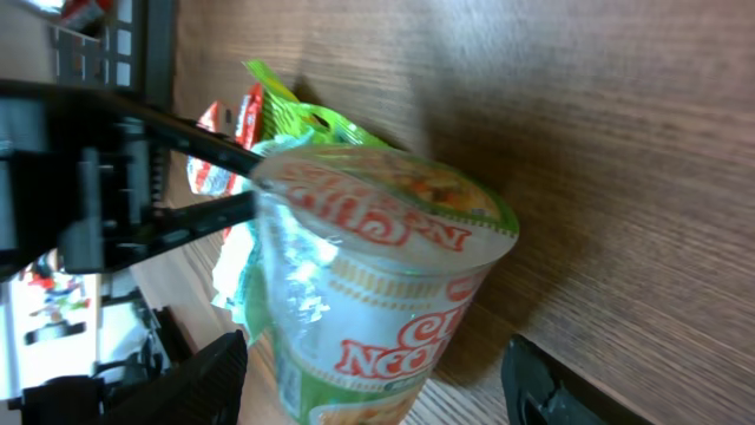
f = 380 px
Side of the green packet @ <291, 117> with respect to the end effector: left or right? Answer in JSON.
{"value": "left"}

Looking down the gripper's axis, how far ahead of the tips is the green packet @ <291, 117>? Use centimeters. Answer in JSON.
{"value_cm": 17.1}

